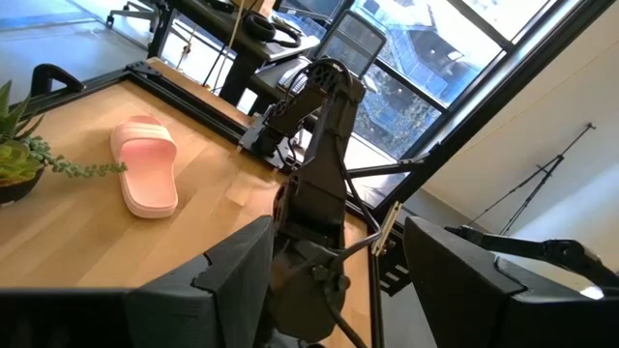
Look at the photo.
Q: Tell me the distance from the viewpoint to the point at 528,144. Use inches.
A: Estimated at 122.4 in.
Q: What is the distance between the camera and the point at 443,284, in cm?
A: The point at 443,284 sits about 7.9 cm away.
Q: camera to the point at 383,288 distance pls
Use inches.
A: Estimated at 39.1 in.
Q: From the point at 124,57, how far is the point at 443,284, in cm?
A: About 278.4 cm apart.
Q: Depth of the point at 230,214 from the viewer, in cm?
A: Looks like 62.0 cm.
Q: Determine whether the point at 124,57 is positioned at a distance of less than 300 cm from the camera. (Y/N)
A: Y.
